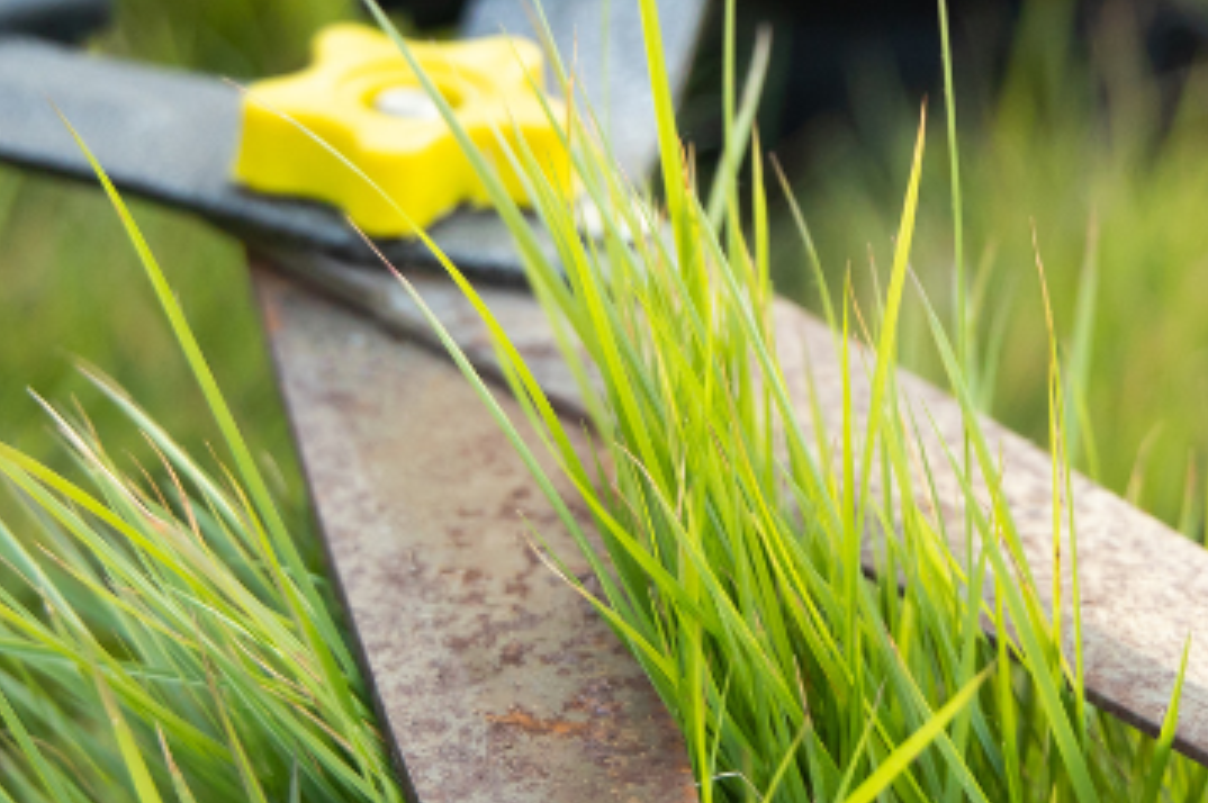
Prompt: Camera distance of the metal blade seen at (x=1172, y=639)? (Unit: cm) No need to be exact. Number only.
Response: 46

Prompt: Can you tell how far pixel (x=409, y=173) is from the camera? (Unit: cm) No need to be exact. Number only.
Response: 54

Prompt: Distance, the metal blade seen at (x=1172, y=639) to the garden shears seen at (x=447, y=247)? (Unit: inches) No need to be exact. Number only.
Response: 6

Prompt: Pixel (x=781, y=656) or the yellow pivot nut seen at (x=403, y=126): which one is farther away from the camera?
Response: yellow pivot nut seen at (x=403, y=126)

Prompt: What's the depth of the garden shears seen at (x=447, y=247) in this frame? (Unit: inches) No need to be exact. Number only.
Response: 21

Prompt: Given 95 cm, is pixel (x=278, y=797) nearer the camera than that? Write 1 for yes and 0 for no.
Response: 1

